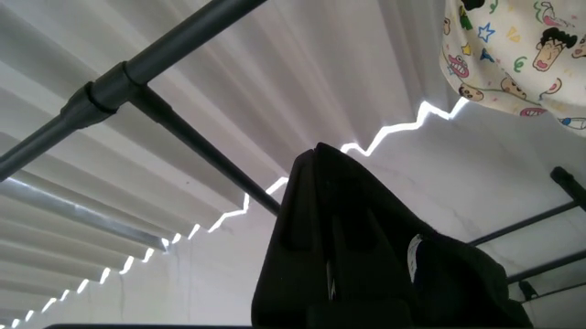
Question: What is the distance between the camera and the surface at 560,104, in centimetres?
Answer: 45.5 cm.

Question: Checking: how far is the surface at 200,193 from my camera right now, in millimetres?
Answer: 1455 mm.

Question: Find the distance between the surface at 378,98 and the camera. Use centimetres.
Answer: 131.5 cm.

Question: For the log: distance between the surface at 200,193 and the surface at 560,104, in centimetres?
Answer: 133.9 cm.

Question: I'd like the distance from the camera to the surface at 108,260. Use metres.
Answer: 1.699 m.

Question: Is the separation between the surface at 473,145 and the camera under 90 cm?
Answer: No.

